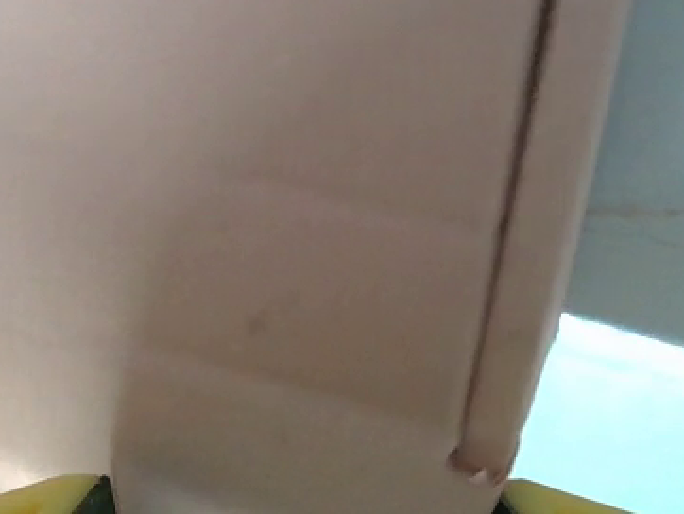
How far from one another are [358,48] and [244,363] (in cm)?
3.9

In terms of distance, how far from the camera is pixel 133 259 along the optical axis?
0.287ft

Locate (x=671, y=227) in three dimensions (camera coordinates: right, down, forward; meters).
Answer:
(0.045, -0.004, 0.106)

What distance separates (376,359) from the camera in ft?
0.270

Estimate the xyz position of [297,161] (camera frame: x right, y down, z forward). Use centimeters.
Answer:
(-0.5, -1.0, 7.6)

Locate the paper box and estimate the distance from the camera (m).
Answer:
(157, 133), 0.080 m

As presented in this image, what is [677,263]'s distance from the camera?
10.8 centimetres

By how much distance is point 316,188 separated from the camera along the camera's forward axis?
0.077 m

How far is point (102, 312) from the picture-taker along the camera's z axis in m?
0.092

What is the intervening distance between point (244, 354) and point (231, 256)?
1.2 cm

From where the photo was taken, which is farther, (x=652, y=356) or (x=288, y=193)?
(x=652, y=356)

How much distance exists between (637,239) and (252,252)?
0.190 ft

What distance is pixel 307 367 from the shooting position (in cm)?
8.6

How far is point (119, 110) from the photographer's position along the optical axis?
80 mm

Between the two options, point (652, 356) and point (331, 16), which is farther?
point (652, 356)

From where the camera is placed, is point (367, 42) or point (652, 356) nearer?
point (367, 42)

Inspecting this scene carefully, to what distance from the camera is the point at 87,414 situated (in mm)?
100

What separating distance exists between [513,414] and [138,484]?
0.052 meters
